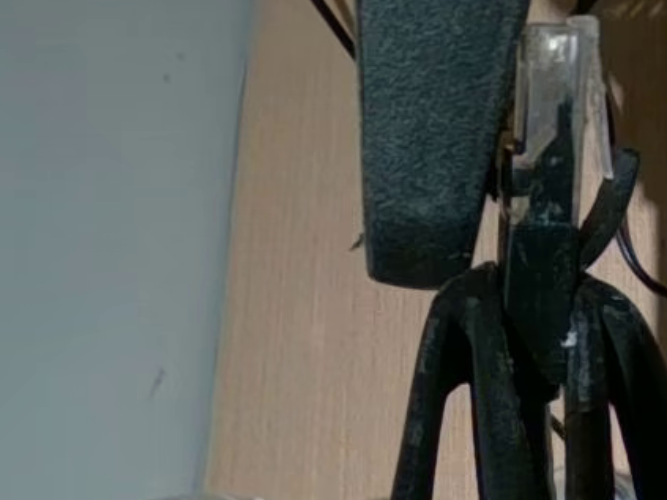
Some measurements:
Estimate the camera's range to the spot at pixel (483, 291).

4.7 inches

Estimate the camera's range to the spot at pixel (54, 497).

19.5 inches

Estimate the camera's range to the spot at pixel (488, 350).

4.4 inches

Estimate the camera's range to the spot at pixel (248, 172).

24.0 inches

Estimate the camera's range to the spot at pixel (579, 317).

4.5 inches

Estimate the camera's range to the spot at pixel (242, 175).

24.1 inches

